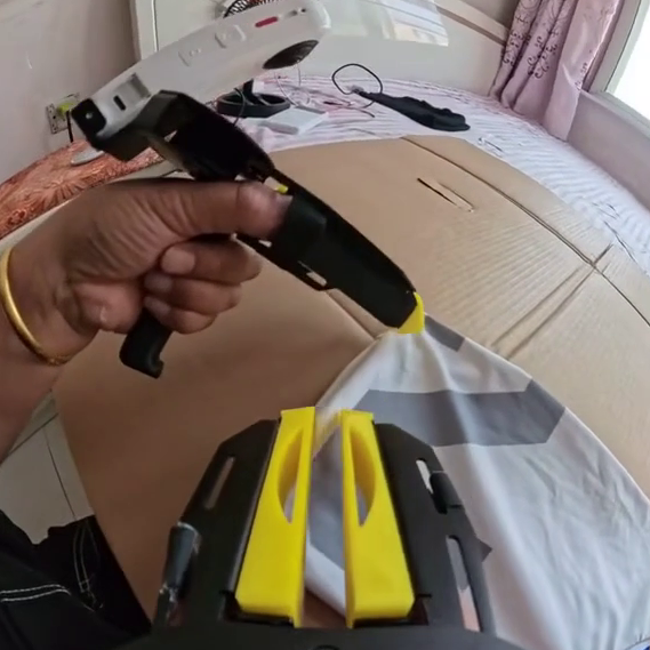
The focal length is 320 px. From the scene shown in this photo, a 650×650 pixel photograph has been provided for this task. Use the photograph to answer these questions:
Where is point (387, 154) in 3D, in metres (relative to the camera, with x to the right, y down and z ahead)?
(0.156, -0.444, 0.785)

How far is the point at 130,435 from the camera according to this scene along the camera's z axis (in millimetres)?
261

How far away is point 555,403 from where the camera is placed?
0.28 meters

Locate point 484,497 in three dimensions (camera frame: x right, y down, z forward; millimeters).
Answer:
(136, 135, 219)

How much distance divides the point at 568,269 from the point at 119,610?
0.89m

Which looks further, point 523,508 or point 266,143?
point 266,143

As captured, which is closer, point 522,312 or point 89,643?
point 89,643

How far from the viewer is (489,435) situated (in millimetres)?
256

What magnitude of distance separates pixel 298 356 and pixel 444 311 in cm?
20.5

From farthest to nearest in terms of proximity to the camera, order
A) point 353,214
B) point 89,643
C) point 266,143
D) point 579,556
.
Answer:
point 266,143 → point 353,214 → point 579,556 → point 89,643

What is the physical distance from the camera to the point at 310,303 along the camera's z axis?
0.39m

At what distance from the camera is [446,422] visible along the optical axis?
0.871 ft

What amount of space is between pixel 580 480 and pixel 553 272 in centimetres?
44.0

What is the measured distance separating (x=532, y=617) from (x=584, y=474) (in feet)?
0.50

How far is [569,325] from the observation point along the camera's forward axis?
1.447ft

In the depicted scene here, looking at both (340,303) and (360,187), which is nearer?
(340,303)

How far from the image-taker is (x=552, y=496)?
222 mm

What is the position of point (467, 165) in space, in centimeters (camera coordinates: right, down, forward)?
(40.6, -49.0, 86.2)

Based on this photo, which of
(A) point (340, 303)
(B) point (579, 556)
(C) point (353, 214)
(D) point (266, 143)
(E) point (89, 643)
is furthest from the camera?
(D) point (266, 143)

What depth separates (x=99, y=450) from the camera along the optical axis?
0.25 meters

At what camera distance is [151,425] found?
0.887 ft

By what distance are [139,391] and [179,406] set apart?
0.169 feet

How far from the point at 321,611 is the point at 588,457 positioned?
0.996 feet
